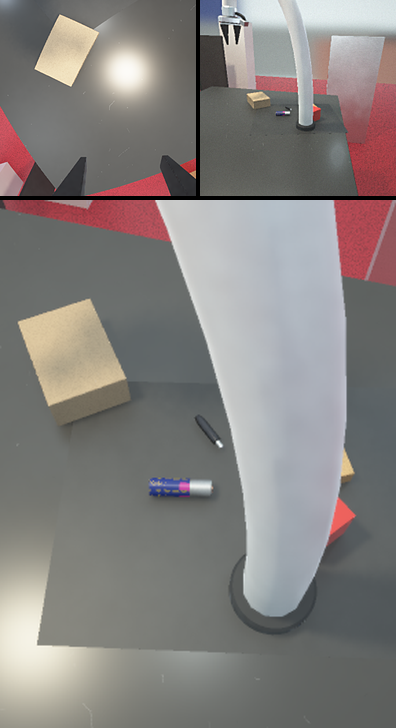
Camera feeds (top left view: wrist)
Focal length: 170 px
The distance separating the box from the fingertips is 305 millimeters.
